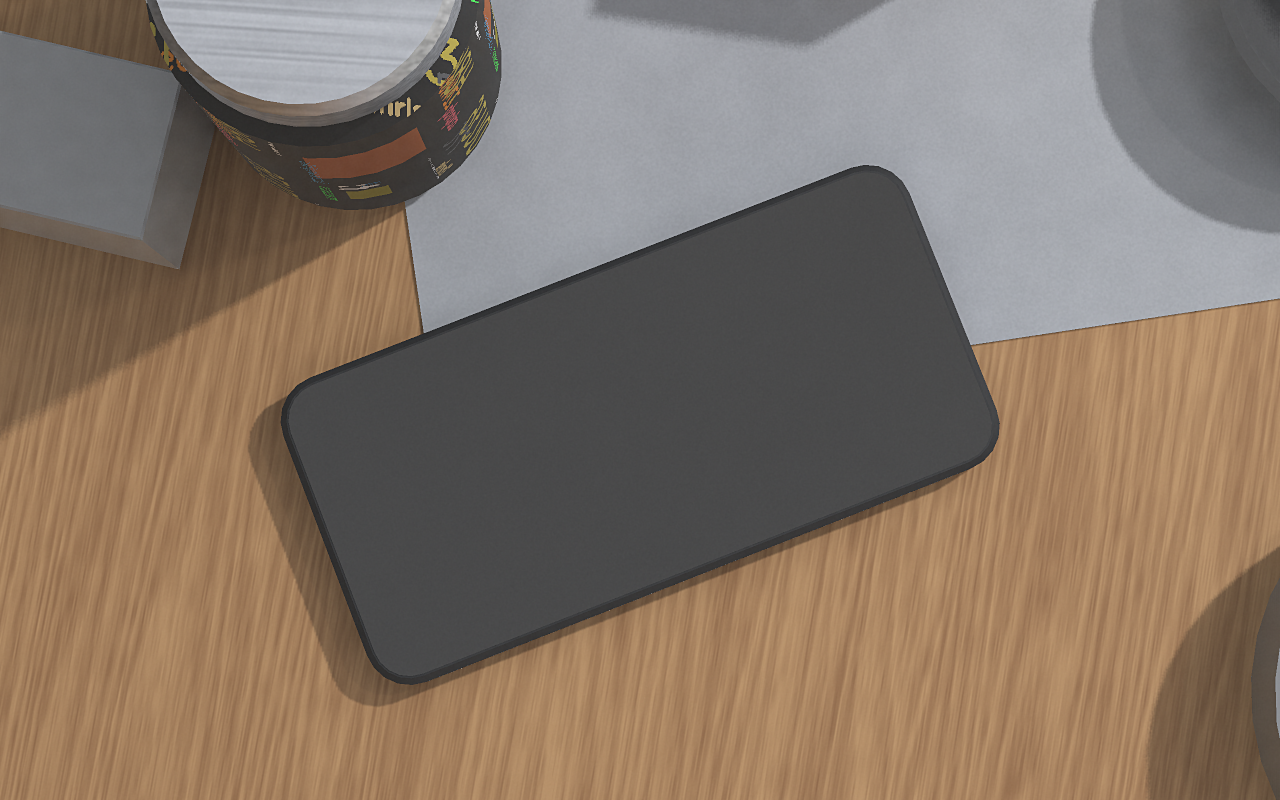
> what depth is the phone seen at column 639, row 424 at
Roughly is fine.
approximately 621 mm
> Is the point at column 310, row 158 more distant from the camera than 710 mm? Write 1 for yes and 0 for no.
0
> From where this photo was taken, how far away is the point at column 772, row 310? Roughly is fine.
approximately 623 mm
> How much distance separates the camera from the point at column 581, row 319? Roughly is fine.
approximately 623 mm
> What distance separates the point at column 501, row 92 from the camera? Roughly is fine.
approximately 636 mm
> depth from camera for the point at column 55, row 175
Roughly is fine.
approximately 586 mm
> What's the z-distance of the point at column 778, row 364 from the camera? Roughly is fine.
approximately 622 mm
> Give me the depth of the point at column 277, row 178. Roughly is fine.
approximately 604 mm
